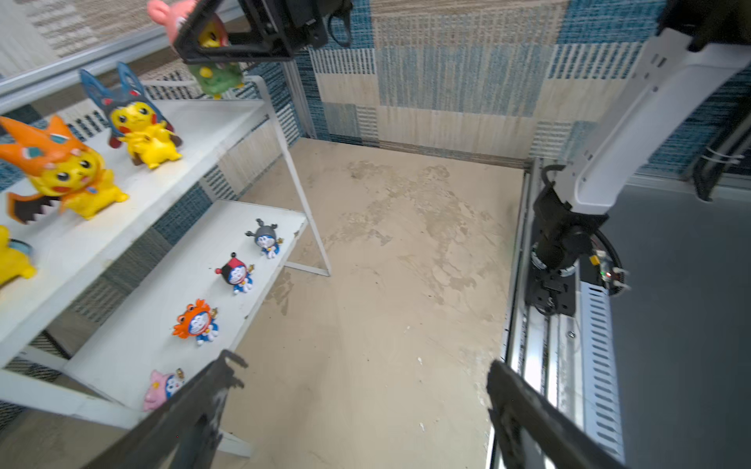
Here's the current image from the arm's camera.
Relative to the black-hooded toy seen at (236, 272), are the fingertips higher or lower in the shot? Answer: Lower
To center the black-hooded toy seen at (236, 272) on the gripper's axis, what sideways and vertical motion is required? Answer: Left by 0.150m, down by 0.106m
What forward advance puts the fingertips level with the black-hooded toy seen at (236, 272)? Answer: ~0.208m
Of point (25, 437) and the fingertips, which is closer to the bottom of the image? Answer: Point (25, 437)
